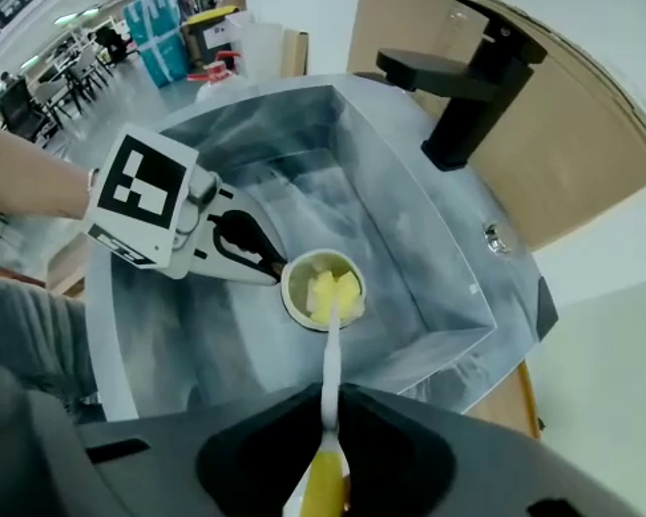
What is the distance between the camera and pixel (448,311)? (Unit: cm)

21.8 centimetres

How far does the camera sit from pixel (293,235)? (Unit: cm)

31.9 centimetres

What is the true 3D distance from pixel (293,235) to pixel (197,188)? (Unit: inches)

7.3 inches

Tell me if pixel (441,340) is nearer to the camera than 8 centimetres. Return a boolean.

False

